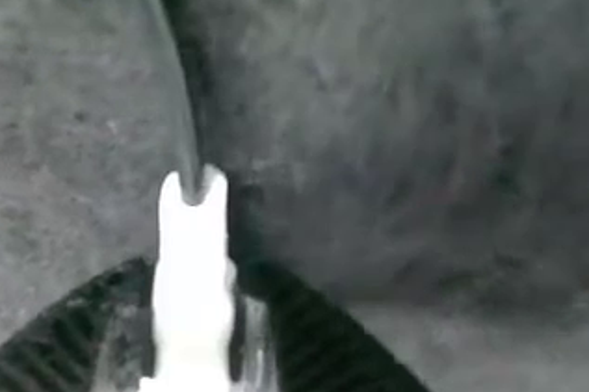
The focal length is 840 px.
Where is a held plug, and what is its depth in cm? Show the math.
Location: (192, 363)
Edges: (150, 307), (235, 317)
Apparent size = √((235 − 150)² + (317 − 307)²) = 86 px
True size ≈ 1.2 cm
Depth = focal length × true size ÷ apparent size = 840 × 1.2 ÷ 86 = 11.7 cm
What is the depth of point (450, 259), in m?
0.109
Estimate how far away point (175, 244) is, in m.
0.108
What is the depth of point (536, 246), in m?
0.103
